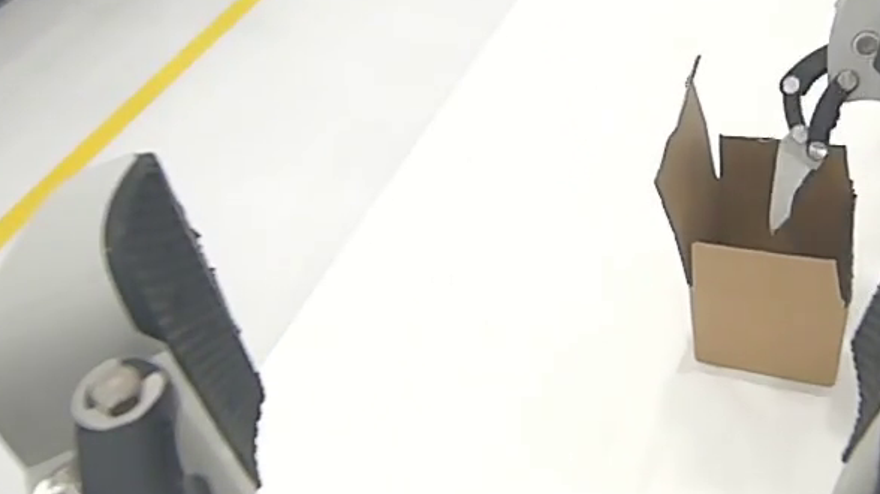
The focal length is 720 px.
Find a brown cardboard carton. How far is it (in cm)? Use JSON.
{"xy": [770, 298], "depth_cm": 37.7}
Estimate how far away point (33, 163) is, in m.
1.919
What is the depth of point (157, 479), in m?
0.073
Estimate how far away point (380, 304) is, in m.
0.526
